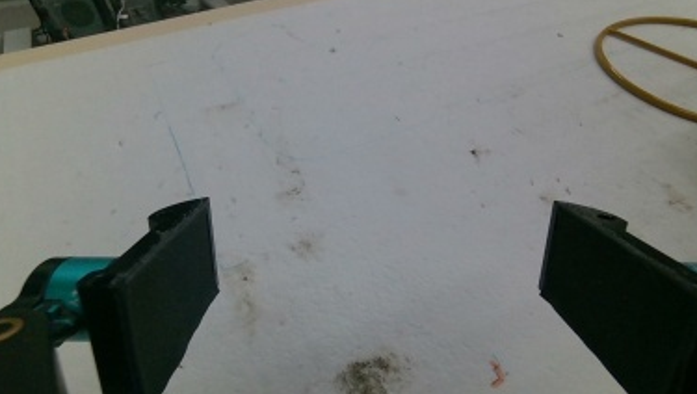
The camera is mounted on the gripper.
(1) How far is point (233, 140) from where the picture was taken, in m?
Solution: Roughly 0.28 meters.
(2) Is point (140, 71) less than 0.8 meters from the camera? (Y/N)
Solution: Y.
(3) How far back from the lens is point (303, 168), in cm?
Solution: Roughly 26 centimeters.
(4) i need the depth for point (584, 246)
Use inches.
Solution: Roughly 3 inches.
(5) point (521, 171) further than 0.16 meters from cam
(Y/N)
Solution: Y.
